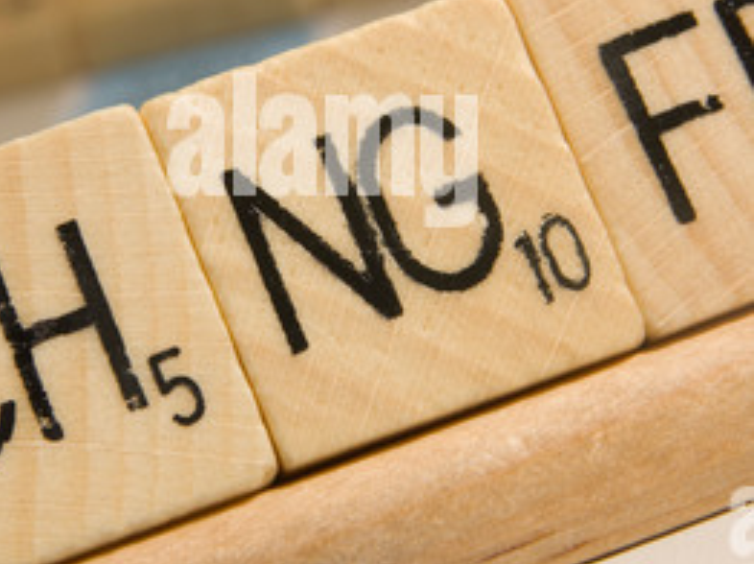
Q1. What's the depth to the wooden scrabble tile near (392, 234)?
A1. 13.1 centimetres

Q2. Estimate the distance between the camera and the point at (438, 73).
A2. 13.1 centimetres

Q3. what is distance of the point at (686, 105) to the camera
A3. 13.2 centimetres

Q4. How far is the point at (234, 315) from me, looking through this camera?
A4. 13.0 centimetres

